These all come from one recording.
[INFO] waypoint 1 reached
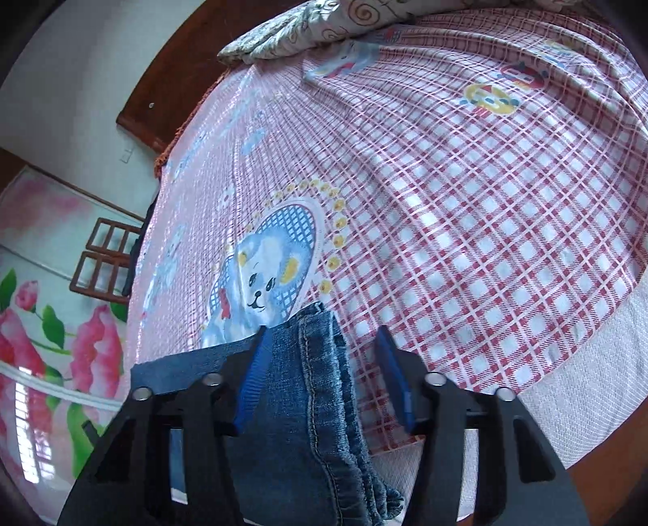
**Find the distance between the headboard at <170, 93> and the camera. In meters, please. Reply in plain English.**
I'd say 1.073 m.

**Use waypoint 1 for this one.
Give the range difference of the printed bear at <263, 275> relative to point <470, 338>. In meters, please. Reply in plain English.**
by 0.094 m

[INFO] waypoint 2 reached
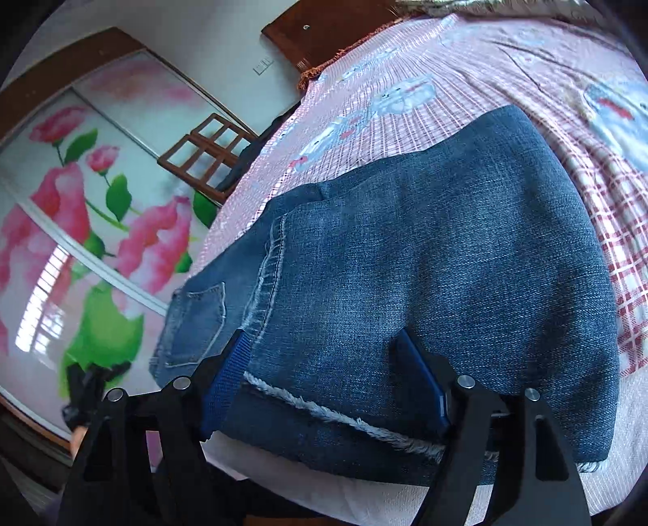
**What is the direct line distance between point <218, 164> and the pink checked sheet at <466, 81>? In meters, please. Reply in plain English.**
I get 1.252 m.

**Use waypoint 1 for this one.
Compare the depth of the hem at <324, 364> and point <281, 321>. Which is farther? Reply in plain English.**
The more distant is point <281, 321>.

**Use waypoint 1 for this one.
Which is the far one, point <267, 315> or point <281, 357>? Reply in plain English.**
Point <267, 315>, by depth.

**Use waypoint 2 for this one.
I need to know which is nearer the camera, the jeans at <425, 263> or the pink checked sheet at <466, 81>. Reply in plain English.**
The jeans is in front.

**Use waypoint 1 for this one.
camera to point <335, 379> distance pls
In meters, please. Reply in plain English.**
Somewhere near 0.109 m.

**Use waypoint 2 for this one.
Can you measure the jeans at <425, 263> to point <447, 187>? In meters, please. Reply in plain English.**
My estimate is 0.049 m.

